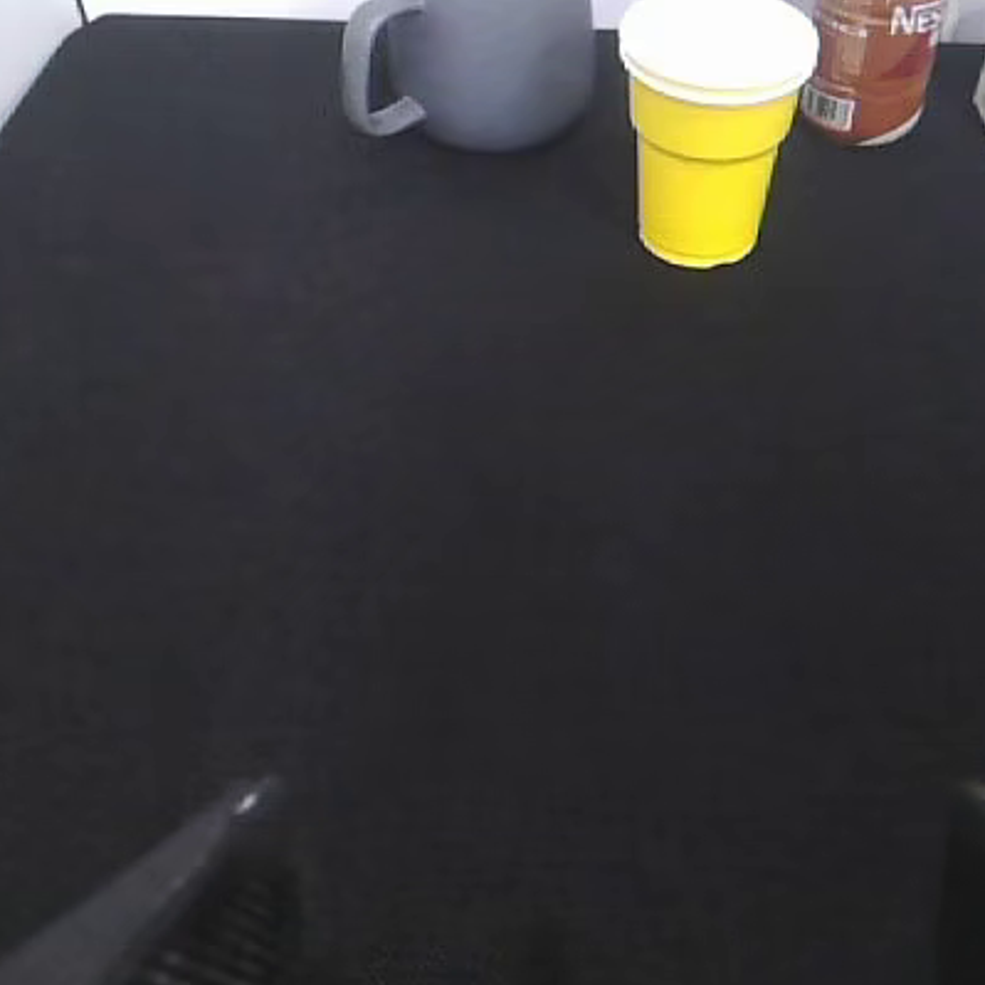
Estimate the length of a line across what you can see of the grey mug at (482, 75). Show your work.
Physical size: about 11.1 cm
Edge pixels: (341, 75), (593, 75)
Apparent size = 593 - 341 = 252 px
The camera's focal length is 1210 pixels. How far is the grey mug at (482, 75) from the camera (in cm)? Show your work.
Distance from the camera = focal length * physical size / apparent size = 1210 * 11.1 / 252 = 53.3 cm
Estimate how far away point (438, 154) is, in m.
0.53
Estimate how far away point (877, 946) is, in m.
0.29
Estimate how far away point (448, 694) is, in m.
0.34
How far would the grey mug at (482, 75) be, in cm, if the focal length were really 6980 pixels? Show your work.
Distance from the camera = focal length * physical size / apparent size = 6980 * 11.1 / 252 = 307.5 cm
